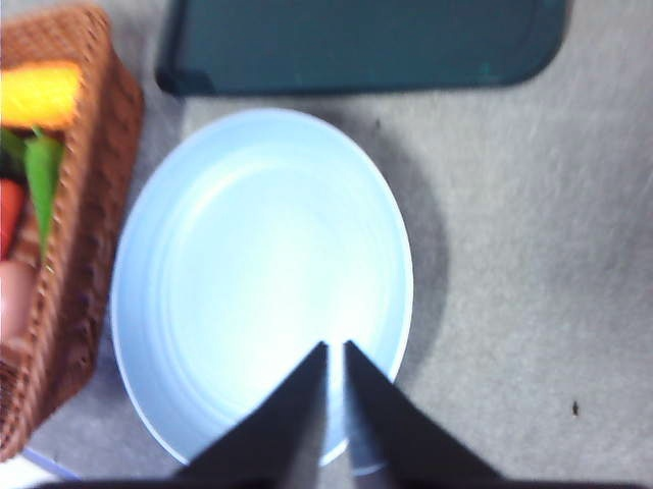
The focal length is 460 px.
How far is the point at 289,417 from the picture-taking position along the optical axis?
82mm

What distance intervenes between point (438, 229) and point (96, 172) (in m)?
0.216

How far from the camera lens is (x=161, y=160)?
32.8 centimetres

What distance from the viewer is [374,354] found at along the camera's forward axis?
23.0 cm

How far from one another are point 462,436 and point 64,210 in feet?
0.816

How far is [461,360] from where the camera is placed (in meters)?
0.213

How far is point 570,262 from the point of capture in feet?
0.648

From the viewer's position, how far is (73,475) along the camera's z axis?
32.3 cm

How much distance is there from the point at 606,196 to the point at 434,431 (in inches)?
6.32

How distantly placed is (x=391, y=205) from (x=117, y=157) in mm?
205

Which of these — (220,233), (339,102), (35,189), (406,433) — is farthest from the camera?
(35,189)

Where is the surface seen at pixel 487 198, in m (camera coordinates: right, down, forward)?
(0.072, -0.021, 0.218)

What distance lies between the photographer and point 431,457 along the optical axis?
7.0cm

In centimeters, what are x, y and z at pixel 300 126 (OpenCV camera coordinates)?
(-1.9, -6.3, 24.9)

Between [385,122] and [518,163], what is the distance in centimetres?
7.4

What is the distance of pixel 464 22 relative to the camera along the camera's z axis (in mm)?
231

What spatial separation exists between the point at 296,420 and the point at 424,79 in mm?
198

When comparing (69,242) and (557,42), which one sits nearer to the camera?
(557,42)

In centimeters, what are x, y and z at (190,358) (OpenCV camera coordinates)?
(-8.8, 7.0, 28.1)

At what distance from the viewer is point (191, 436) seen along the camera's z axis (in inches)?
9.92

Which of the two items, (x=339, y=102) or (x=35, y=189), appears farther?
(x=35, y=189)

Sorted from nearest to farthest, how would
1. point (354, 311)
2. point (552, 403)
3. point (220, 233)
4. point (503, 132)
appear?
point (552, 403), point (503, 132), point (354, 311), point (220, 233)
